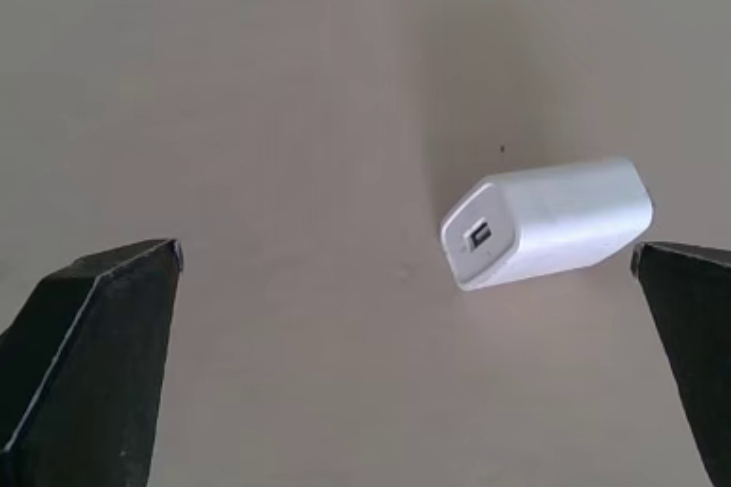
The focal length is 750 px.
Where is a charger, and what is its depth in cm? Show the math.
Location: (543, 219)
Edge pixels: (440, 241), (651, 198)
Size in pixels = sqrt((651 - 440)**2 + (241 - 198)**2) = 215 px
Physical size ~ 6.1 cm
Distance = focal length * physical size / size in pixels = 750 * 6.1 / 215 = 21.3 cm
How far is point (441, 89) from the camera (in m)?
0.268
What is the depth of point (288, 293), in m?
0.210
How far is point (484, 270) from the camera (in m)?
0.208
